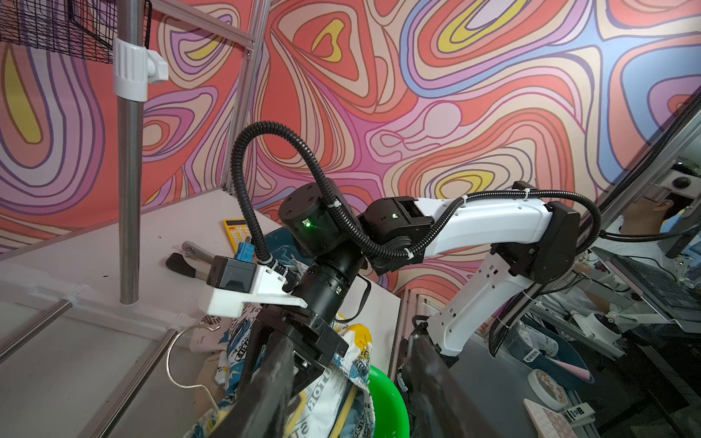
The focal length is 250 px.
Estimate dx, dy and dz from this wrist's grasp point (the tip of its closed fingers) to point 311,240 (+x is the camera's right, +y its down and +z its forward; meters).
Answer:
(-0.045, -0.025, 0.178)

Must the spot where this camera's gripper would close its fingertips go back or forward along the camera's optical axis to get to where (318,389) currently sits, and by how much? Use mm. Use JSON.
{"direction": "forward", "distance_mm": 187}

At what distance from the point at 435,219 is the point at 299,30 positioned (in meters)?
0.665

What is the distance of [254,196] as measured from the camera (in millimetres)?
911

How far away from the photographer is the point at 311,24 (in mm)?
668

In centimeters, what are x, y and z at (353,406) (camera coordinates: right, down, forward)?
(0.1, 21.6, 29.6)

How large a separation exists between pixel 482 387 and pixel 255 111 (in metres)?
0.985

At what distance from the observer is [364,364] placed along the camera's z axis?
307mm

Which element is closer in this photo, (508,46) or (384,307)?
(508,46)

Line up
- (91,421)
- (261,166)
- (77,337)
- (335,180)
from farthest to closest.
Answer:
(261,166)
(335,180)
(77,337)
(91,421)

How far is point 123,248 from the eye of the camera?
0.343m

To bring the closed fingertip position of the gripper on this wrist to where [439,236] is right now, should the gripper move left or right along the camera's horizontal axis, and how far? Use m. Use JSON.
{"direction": "right", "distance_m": 0.111}

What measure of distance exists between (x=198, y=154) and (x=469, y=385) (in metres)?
0.959

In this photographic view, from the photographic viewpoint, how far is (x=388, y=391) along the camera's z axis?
413mm

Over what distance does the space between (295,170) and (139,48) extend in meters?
0.577

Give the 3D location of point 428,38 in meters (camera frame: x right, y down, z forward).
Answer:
(0.185, -0.400, 0.590)

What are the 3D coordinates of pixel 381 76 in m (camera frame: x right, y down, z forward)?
(0.077, -0.345, 0.647)

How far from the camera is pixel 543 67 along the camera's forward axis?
0.546 m

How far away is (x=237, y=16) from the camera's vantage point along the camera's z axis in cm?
65.4

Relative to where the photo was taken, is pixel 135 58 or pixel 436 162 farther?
pixel 436 162

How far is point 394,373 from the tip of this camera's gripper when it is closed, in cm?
53.5

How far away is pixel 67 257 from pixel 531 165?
1.023 meters

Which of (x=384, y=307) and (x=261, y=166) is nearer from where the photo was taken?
(x=384, y=307)

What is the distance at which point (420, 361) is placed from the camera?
3.22 inches

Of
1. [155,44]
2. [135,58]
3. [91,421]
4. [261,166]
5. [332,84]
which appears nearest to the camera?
[135,58]

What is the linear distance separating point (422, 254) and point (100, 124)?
669 millimetres

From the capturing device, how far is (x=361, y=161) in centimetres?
73.5
